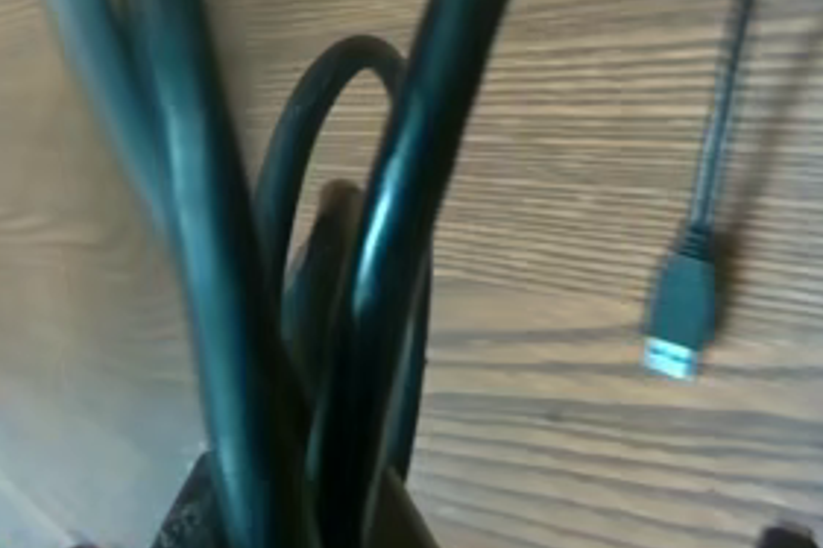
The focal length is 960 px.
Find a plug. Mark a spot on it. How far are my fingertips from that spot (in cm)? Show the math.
Where the fingertips would meet: pixel (330, 509), depth: about 9.5 cm
Plug: pixel (680, 320), depth: about 25.5 cm
Ahead = object depth - fingertip depth = 25.5 - 9.5 = 16.0 cm
Right of the fingertips: about 9.4 cm
Down from the fingertips: about 0.8 cm
Straight-line distance = sqrt(ahead^2 + right^2 + down^2) = sqrt(16.0^2 + 9.4^2 + 0.8^2) = 18.6 cm
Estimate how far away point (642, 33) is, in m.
0.27
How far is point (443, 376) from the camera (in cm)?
33.2
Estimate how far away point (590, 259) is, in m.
0.28
